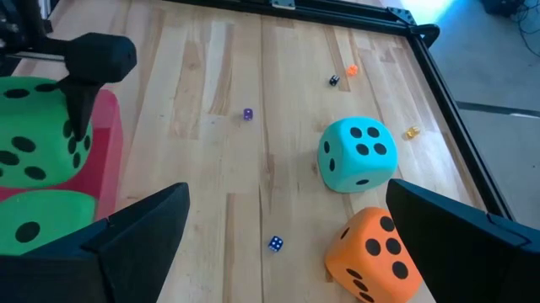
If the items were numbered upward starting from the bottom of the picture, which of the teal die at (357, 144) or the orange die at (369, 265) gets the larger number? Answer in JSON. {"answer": "the teal die"}
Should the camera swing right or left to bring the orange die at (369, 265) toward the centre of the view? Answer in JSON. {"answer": "right"}
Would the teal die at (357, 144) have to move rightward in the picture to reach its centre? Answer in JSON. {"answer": "no"}
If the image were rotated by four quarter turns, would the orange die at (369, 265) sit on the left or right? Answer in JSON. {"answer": "right"}
